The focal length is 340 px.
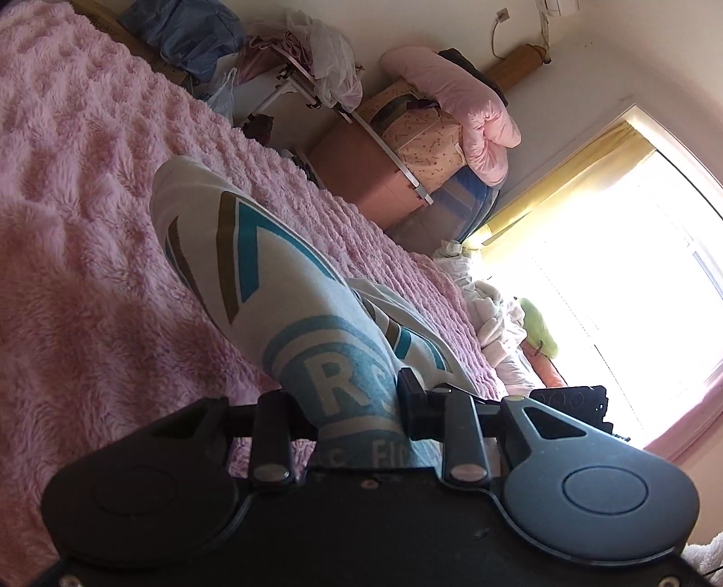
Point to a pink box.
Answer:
[362, 176]

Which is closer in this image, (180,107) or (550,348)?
(180,107)

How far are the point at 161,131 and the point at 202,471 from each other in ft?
1.801

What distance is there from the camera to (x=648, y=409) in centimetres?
142.2

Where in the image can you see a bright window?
[610, 280]

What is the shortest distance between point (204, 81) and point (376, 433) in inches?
59.38

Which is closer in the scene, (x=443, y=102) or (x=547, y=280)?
(x=443, y=102)

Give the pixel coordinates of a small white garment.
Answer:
(253,253)

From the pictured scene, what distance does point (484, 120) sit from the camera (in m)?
1.266

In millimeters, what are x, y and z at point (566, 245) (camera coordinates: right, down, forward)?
(1120, -277, 1674)

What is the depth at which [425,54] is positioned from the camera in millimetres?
1363

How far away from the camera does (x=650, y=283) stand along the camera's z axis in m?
1.457

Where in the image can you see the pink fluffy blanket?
(82, 235)

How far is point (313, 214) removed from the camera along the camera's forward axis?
0.795 m

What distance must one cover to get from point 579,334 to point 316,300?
2011 millimetres

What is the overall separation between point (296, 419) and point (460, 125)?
1.525 metres

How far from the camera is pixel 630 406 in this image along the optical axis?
1491 millimetres

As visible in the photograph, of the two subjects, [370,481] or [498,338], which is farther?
[498,338]

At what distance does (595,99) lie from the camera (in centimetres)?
153.3

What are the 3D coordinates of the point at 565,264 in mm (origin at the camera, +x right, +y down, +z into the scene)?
(1109, -168, 1683)

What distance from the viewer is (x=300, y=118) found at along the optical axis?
1.549 metres
